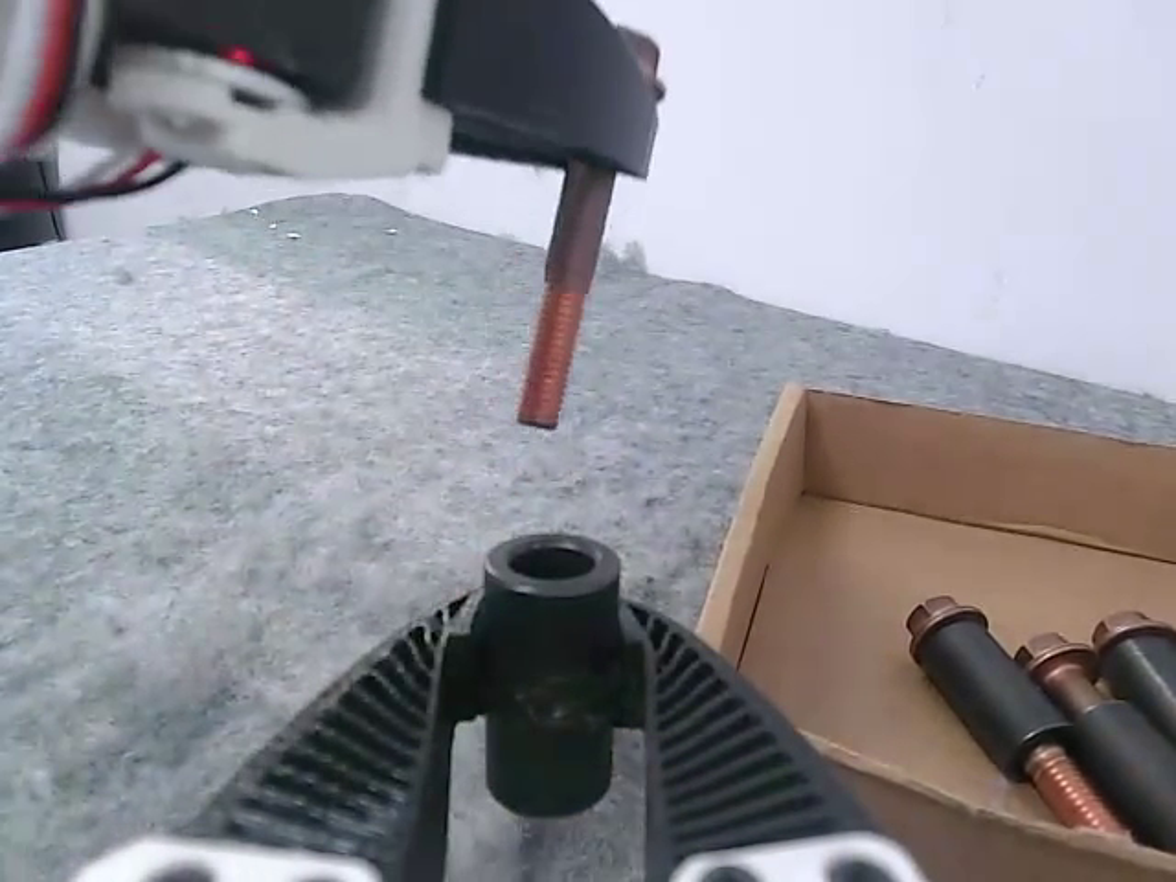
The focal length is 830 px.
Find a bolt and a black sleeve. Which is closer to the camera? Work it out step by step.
Bolt: pixel (555, 326), depth: about 15.9 cm
Black sleeve: pixel (548, 686), depth: about 10.7 cm
Depths: 10.7 < 15.9
Closer: black sleeve
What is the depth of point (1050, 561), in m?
0.270
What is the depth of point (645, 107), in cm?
14.6
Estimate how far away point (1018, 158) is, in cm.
39.9
